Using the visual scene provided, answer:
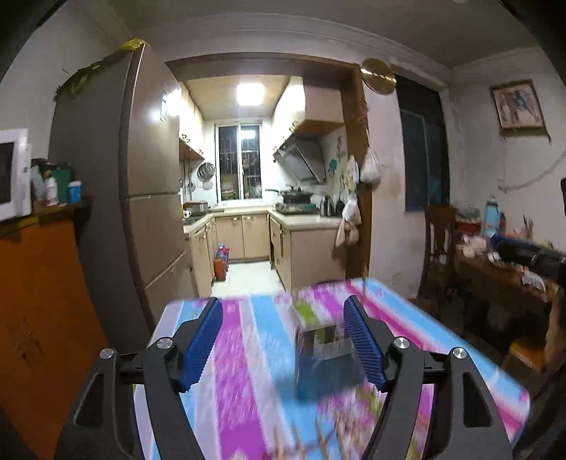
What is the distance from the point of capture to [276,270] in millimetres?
2915

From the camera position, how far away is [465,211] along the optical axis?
1.524m

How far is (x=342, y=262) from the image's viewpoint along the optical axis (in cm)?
189.0

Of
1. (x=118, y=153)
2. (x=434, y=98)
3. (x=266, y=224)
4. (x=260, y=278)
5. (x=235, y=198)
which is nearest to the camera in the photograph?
(x=118, y=153)

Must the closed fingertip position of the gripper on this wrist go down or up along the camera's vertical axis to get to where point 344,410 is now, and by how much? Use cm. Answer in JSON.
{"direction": "down", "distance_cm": 25.7}

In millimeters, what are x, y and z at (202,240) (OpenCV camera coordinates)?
(-785, -10, 2052)

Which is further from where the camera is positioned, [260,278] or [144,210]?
[260,278]

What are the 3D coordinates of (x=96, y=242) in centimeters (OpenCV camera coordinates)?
(-75.4, 0.3, 64.4)

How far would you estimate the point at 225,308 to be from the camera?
0.640 m

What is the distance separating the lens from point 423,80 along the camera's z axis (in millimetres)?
1397

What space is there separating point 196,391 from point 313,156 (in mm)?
2304

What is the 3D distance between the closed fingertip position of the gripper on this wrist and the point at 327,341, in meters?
0.193

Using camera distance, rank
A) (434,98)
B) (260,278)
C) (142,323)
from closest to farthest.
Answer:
(142,323)
(434,98)
(260,278)

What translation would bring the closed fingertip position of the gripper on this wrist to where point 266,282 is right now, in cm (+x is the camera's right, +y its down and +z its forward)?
(-18.7, 45.6, 244.6)

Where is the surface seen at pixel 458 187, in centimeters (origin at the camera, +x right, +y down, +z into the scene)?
(186.6, -57.7, 170.0)

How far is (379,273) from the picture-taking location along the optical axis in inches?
65.06

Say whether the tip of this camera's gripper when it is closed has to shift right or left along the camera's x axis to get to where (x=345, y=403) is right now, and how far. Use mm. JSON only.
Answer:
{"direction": "right", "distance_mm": 113}

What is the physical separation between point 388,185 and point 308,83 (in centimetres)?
107.5

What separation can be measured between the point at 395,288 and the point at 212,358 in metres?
1.772

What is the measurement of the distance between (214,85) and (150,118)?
168.2 centimetres

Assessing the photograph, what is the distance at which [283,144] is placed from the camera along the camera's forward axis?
8.112ft

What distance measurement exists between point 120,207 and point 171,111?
632mm

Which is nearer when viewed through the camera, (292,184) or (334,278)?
(334,278)

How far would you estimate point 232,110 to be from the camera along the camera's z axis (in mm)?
2736

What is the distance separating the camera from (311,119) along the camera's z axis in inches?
61.55

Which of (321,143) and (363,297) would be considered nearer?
(363,297)

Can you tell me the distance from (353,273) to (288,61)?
1.788 m
